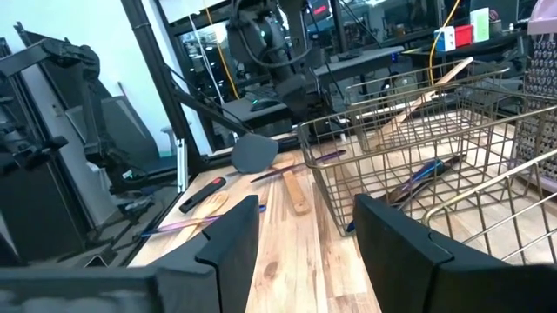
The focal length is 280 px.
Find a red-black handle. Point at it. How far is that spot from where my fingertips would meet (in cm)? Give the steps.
Where the fingertips would meet: at (310, 205), depth ~ 10.9 cm
Red-black handle: at (215, 185), depth ~ 61.7 cm
Ahead = object depth - fingertip depth = 61.7 - 10.9 = 50.8 cm
Right of the fingertips ~ -15.9 cm
Down from the fingertips ~ 4.3 cm
Straight-line distance = sqrt(ahead**2 + right**2 + down**2) = sqrt(50.8**2 + (-15.9)**2 + 4.3**2) = 53.4 cm
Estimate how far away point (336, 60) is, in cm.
124.5
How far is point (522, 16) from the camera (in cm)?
244.4
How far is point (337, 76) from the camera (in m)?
1.103
